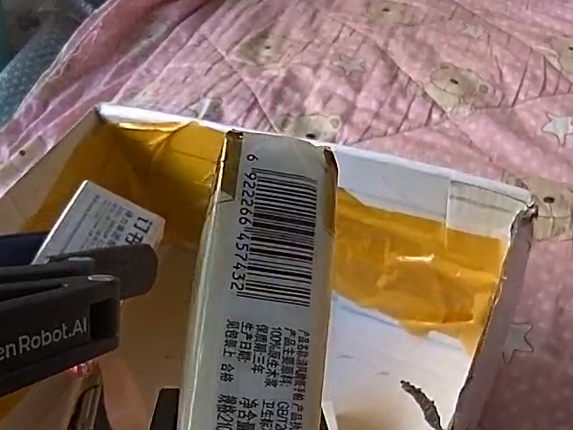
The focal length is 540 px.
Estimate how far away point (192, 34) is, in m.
0.524
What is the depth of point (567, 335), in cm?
25.1
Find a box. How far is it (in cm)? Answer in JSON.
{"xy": [494, 316], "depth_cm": 14.7}
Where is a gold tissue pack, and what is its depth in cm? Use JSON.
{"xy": [264, 331], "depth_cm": 8.7}
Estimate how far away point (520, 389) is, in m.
0.244
